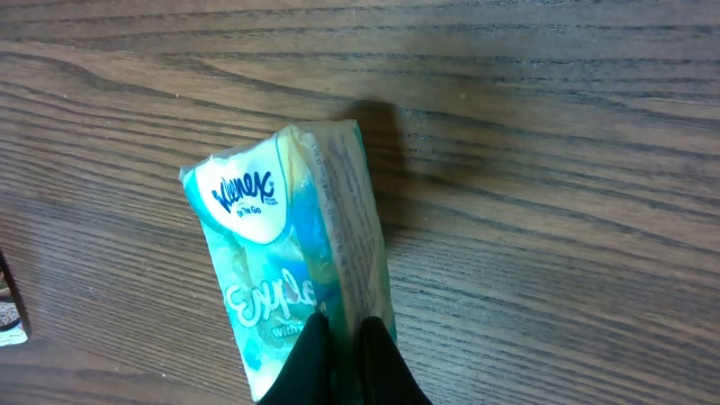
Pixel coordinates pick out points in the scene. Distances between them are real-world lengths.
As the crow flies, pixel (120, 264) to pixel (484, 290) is 16.9 centimeters.
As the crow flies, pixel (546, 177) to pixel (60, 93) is 19.8 centimeters.
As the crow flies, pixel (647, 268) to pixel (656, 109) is 5.0 centimeters.
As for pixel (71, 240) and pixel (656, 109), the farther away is pixel (71, 240).
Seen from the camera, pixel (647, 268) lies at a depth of 11.6 centimeters.
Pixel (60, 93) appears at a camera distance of 15.7 centimeters.
